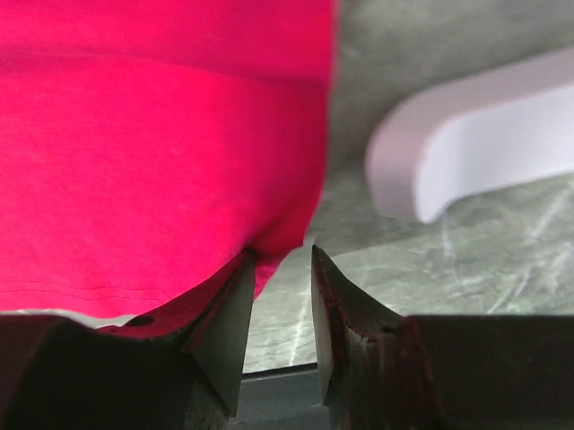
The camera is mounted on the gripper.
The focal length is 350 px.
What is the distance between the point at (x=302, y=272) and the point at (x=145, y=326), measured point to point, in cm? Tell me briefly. As the crow flies, the point at (x=302, y=272) to the point at (x=145, y=326) is 9.8 centimetres.
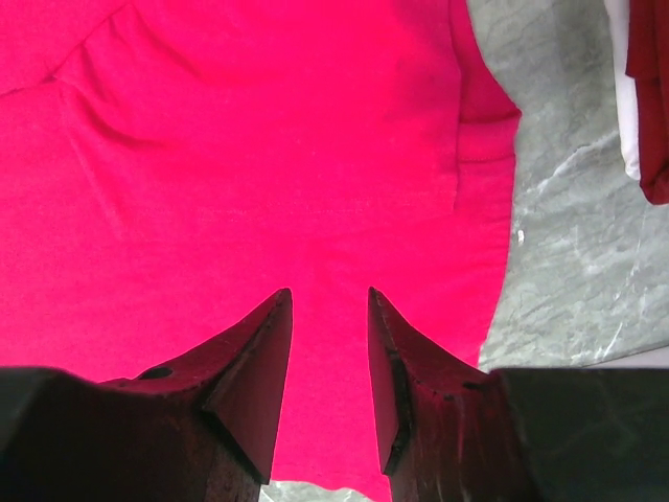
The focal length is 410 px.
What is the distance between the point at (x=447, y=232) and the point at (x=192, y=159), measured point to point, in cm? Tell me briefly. As the crow flies, the point at (x=447, y=232) to the point at (x=192, y=159) is 14.8 centimetres.
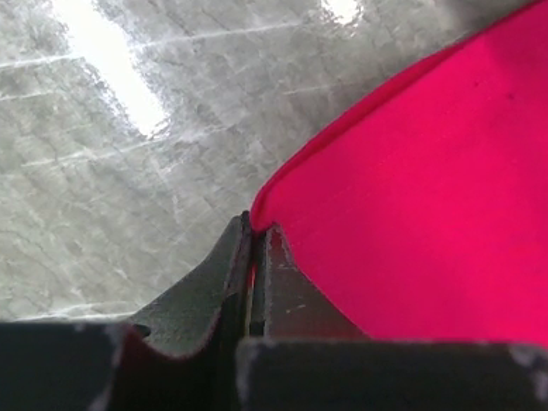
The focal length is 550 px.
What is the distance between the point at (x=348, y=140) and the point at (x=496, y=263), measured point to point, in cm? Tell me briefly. As the crow flies, the point at (x=348, y=140) to the point at (x=496, y=263) is 7.8 centimetres.
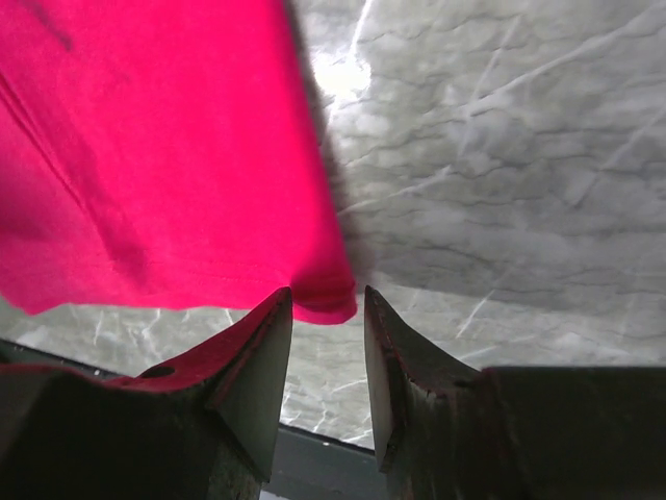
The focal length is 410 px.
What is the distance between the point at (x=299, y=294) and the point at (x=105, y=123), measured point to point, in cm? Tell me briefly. As the crow flies, the point at (x=299, y=294) to the point at (x=105, y=123) is 9.6 centimetres.
